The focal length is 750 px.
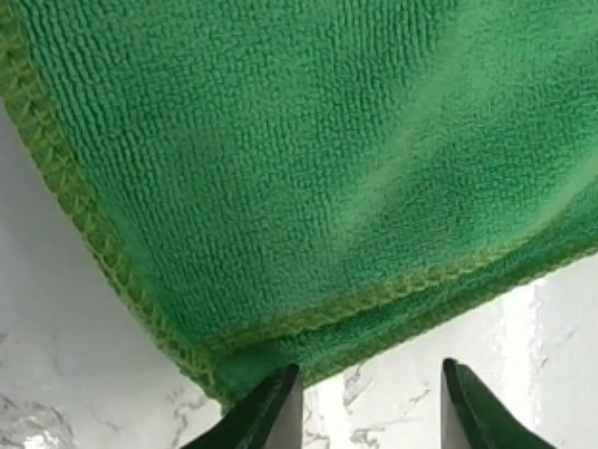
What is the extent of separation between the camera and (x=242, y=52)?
0.117 metres

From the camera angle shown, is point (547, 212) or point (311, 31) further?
point (547, 212)

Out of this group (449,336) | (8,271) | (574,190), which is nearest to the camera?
(8,271)

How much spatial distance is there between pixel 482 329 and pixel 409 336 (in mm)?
33

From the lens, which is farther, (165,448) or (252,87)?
(165,448)

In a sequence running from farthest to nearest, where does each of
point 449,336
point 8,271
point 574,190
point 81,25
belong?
point 449,336
point 574,190
point 8,271
point 81,25

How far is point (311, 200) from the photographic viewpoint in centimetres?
13.1

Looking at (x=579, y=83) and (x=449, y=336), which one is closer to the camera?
(x=579, y=83)

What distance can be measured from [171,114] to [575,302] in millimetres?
121

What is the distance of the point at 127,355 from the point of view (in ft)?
0.482

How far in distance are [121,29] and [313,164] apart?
37mm

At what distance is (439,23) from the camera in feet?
0.402

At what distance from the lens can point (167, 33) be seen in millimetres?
112

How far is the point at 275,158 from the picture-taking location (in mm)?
126

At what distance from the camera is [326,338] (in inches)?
5.83

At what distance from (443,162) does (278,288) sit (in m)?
0.038

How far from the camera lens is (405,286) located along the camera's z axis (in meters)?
0.146

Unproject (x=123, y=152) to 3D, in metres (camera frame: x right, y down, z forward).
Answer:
(-0.026, -0.011, 0.117)

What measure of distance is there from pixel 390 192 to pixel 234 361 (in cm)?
4.3

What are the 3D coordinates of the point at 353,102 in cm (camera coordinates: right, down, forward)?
(0.9, -2.0, 12.5)

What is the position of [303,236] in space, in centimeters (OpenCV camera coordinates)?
(0.1, 0.2, 13.4)

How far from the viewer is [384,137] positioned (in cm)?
13.0

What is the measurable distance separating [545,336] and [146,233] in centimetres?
11.4
